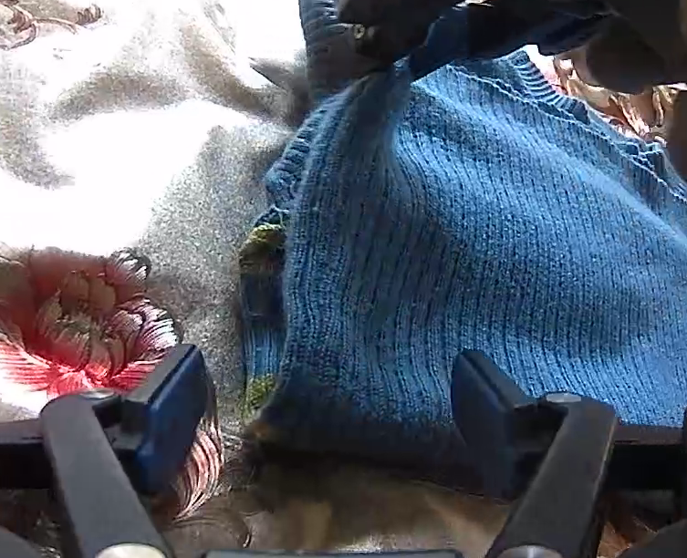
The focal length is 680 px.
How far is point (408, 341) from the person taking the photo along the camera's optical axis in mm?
176

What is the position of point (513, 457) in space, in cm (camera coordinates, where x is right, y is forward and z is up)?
(2.6, 10.2, -2.8)

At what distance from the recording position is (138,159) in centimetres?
19.5

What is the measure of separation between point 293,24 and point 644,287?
0.191 metres

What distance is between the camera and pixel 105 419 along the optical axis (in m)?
0.101

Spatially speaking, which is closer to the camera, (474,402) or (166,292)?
(474,402)

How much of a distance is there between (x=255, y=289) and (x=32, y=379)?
7.1 centimetres

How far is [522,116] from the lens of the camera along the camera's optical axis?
30.5cm

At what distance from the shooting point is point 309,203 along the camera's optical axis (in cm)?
17.4

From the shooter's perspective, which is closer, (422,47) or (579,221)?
(422,47)

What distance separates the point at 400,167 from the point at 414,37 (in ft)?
0.132

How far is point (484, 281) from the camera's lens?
20.6 cm

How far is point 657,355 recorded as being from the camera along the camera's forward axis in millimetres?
239

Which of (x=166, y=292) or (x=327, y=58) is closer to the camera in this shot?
(x=166, y=292)

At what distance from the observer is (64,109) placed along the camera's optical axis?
0.617ft

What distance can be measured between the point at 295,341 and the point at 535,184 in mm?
139

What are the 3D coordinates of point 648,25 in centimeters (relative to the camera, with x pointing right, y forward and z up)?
(6.7, 12.9, 5.3)
